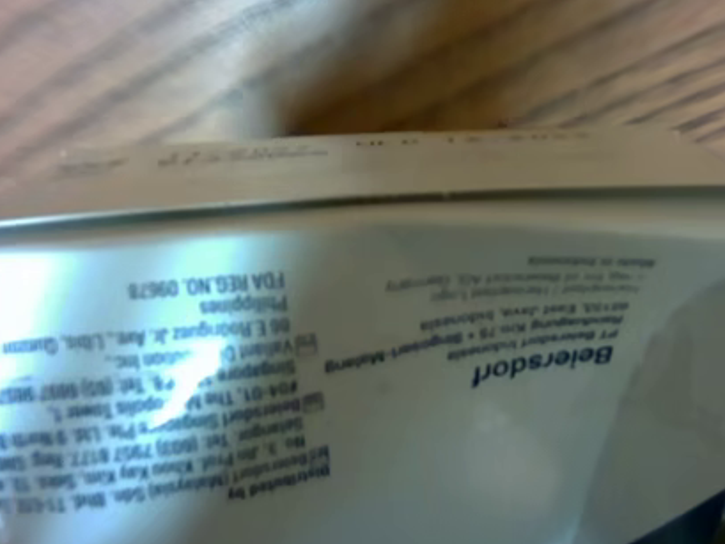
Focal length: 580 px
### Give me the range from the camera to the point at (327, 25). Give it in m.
0.114

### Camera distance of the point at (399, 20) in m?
0.112

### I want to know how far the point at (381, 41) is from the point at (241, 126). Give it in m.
0.035

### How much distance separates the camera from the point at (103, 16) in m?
0.117

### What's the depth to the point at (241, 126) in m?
0.125

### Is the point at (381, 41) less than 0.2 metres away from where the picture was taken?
Yes

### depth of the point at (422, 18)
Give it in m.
0.111

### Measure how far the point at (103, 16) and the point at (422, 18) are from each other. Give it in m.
0.063

